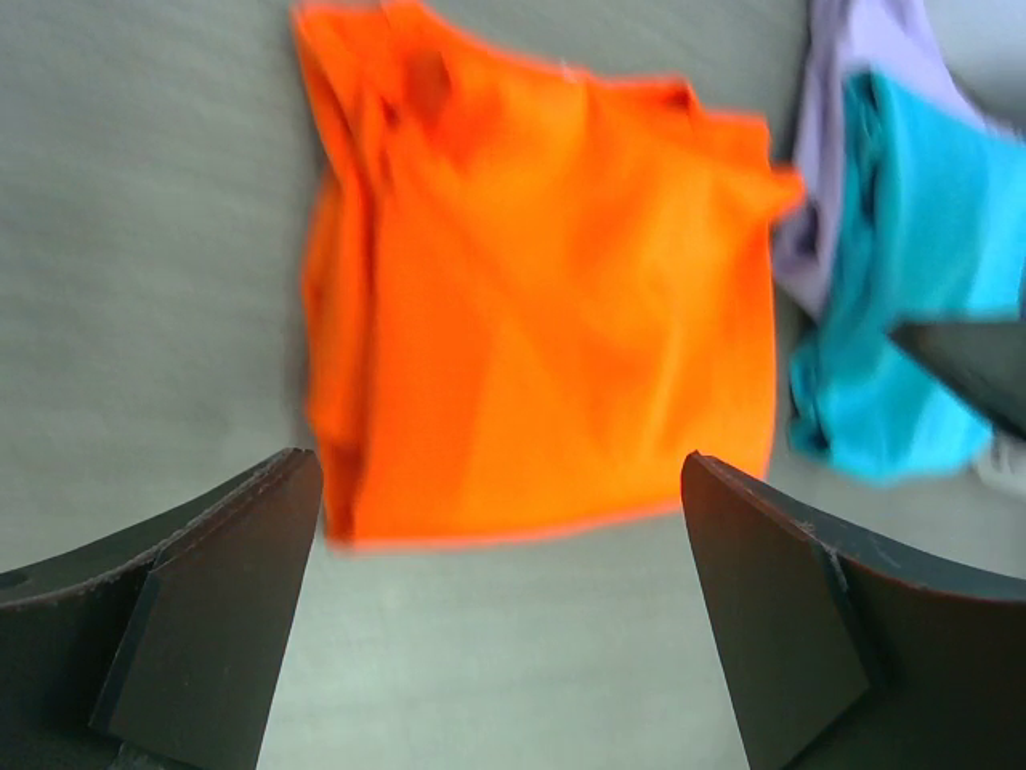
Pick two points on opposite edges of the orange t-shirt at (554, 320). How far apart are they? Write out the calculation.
Physical size ≈ 18.3 cm
Edges: (547, 67), (561, 530)
Size in the image = sqrt((561 - 547)^2 + (530 - 67)^2) = 463 px
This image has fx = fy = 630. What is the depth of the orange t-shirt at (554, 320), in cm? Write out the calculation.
Distance from the camera = focal length * physical size / size in the image = 630 * 18.3 / 463 = 24.9 cm
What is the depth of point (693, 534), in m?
0.14
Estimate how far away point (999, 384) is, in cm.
24.7
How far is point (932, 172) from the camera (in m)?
0.38
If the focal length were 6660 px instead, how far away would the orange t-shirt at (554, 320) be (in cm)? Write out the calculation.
Distance from the camera = focal length * physical size / size in the image = 6660 * 18.3 / 463 = 263.2 cm
